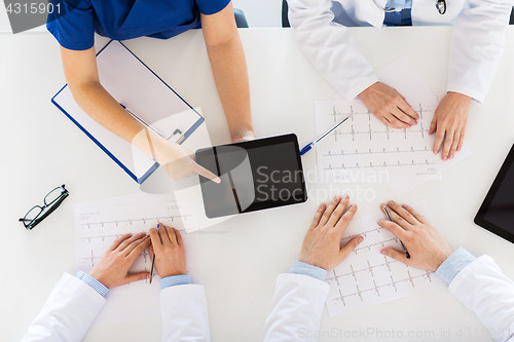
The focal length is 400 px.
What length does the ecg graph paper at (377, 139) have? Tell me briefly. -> It measures roughly 30.4 cm.
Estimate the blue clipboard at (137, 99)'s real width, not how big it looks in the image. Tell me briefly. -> It measures about 20.3 cm.
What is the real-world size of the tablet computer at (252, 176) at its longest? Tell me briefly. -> 21.4 cm, roughly.
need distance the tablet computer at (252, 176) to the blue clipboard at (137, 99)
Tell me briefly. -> About 31.2 cm, straight-line.
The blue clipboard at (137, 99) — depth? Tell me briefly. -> Roughly 88.5 cm.
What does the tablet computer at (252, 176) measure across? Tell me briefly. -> 14.4 cm, roughly.
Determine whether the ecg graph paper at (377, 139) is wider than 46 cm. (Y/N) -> N
